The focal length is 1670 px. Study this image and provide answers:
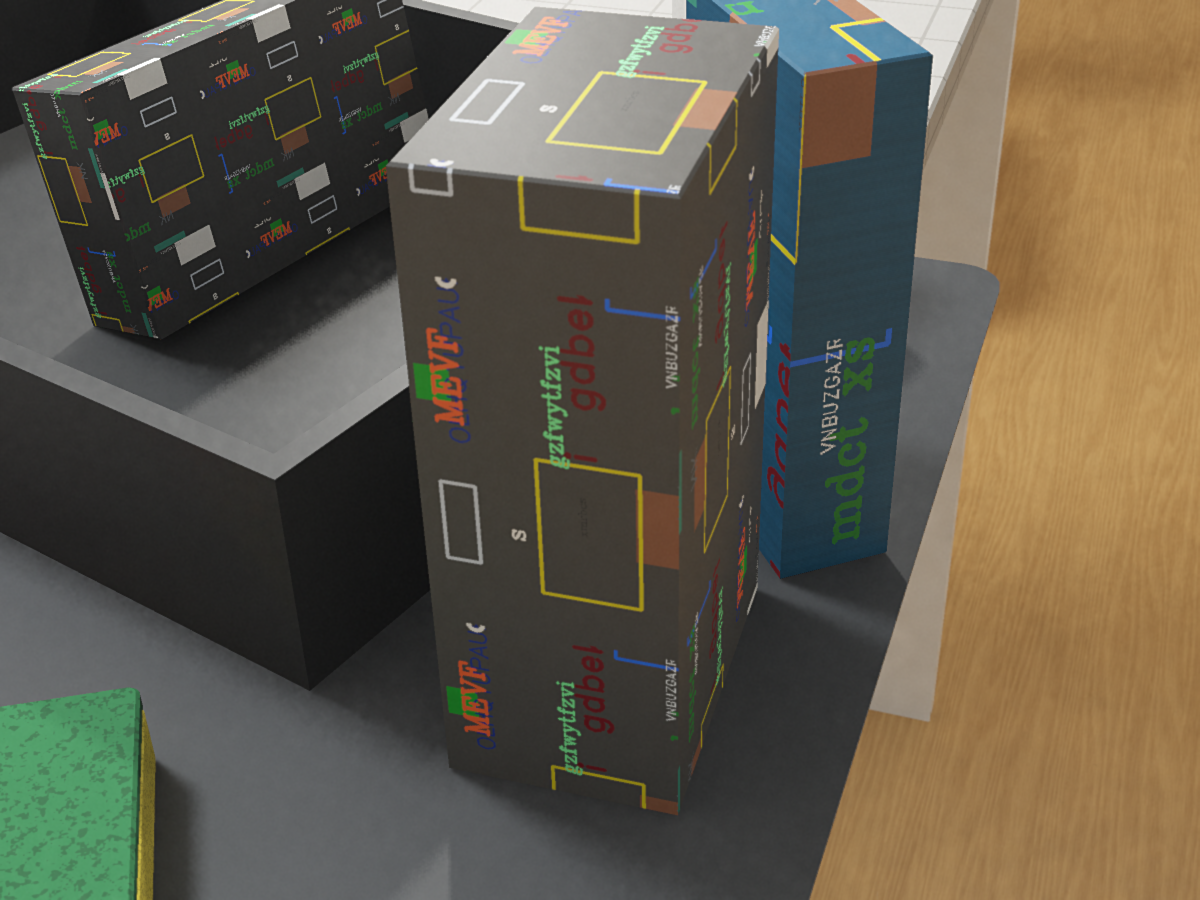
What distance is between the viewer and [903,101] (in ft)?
1.43

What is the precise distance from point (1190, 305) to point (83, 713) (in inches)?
68.66

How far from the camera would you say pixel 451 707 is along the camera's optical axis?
0.44 meters

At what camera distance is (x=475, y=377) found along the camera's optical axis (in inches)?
14.80

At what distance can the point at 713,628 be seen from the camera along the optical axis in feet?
1.47

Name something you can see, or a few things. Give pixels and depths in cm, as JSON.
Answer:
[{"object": "box", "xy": [591, 389], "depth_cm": 36.8}]

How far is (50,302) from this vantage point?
66.6 cm

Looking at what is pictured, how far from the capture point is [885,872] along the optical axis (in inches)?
49.90

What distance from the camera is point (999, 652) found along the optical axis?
1.47 meters

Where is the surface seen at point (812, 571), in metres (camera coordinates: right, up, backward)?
(0.066, -0.038, -0.520)

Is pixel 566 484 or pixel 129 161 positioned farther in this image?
pixel 129 161

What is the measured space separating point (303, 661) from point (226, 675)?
0.03 m

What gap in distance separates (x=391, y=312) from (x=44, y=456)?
0.18 m

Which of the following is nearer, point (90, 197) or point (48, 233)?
point (90, 197)

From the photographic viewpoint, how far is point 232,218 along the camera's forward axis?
2.115 feet

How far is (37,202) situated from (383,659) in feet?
1.17

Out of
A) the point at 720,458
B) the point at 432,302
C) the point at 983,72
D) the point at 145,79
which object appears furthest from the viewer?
the point at 983,72

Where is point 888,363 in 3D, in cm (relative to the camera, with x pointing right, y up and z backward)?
(8.4, 2.5, -48.4)
